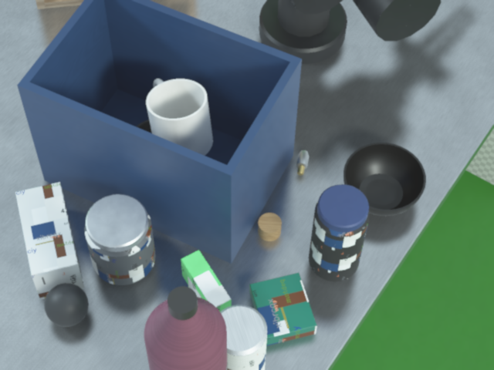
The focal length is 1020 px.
Query: I'd like the distance from the camera to the plug at pixel (x=302, y=162). (in feet) Leave out the unit.
Result: 4.8
Query: I'm wondering how far the plug at pixel (x=302, y=162) is from the box at pixel (x=49, y=238). (in feet) Leave out the unit.
Result: 1.2
Query: The ball at pixel (x=66, y=304) — depth in feet? Leave out the unit.
Result: 4.2
Query: What's the z-distance of the spot at pixel (x=161, y=250) from the camera in feet? Leave out the unit.
Result: 4.6
Query: How far does the ball at pixel (x=66, y=304) sit from the spot at pixel (x=99, y=224) in feet? Leave out the unit.
Result: 0.4
Query: Could you work out the distance between the spot at pixel (x=161, y=250) and the spot at pixel (x=51, y=11) in feet? Leave out the unit.
Result: 1.6
Query: Find the real distance, not the image one, between the spot at pixel (x=109, y=255) and the spot at pixel (x=191, y=58). (in feet) Leave out the unit.
Result: 1.0
